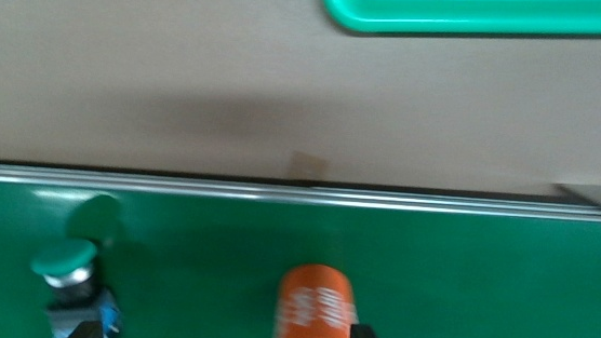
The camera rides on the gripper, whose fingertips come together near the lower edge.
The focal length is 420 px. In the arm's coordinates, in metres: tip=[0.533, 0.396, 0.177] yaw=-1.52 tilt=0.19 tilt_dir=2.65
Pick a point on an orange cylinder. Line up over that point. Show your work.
Orange cylinder: pixel (314, 334)
Going straight down, the gripper lands at: (256, 228)
Error right in the image: about 0.036 m
Error up in the image: about -0.028 m
Image right, in the arm's axes = (cos(yaw), sin(yaw)) = (cos(-1.52), sin(-1.52)) = (0.051, -0.999)
Image up, in the arm's axes = (-sin(yaw), cos(yaw)) = (0.999, 0.051)
Move = error right * image right + error up * image up = 0.036 * (0.051, -0.999) + (-0.028) * (0.999, 0.051) = (-0.026, -0.037) m
New position = tip + move = (0.533, 0.396) + (-0.026, -0.037) = (0.507, 0.359) m
Distance to move = sqrt((-0.026)^2 + (-0.037)^2) = 0.045 m
Lined up before the move (within 0.02 m)? 0.045 >= 0.02, so no
